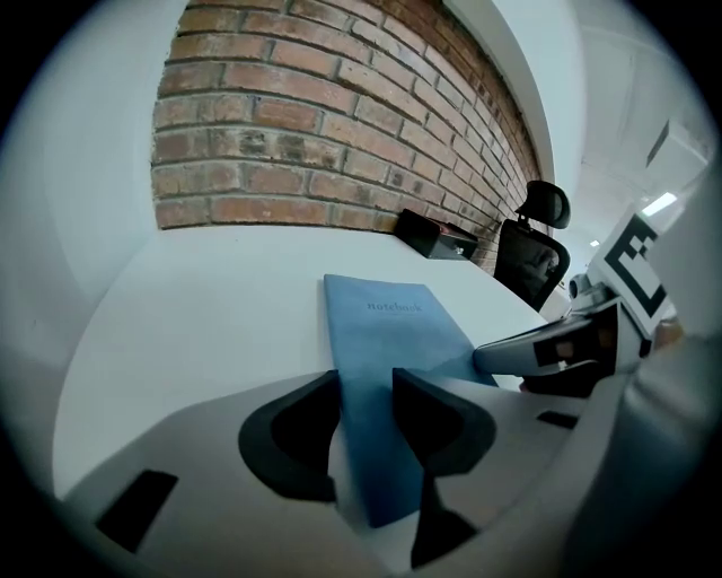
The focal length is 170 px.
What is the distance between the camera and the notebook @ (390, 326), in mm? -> 157 millimeters from the camera.
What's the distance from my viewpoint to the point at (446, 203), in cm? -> Its depth is about 51.4 centimeters.
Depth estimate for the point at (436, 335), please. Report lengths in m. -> About 0.163 meters from the camera.
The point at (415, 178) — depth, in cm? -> Somewhere near 40.3 centimeters.
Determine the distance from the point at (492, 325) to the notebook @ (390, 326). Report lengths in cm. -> About 19.8 centimeters.
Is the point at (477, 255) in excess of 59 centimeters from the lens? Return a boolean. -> True
